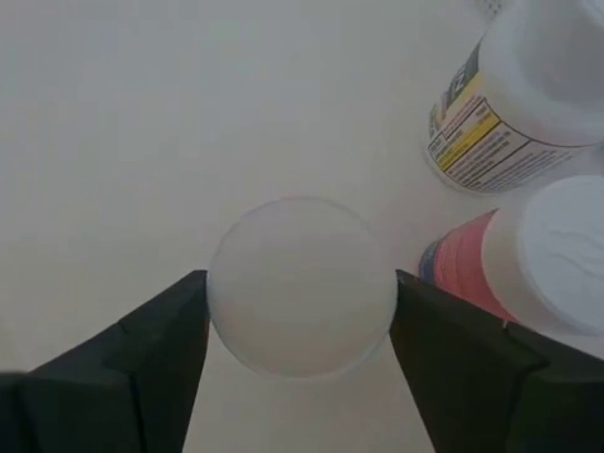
Input: Along the gripper's forward direction, how far do the fingertips have left to the bottle near column 556, row 81 in metres?
Output: 0.017
Input: Sideways move to line up with the bottle near column 556, row 81, please. Use metres.
Output: right: 0.068
Input: how much distance between gripper fingers and the white cap near column 302, row 278
Use metres.
Output: 0.015
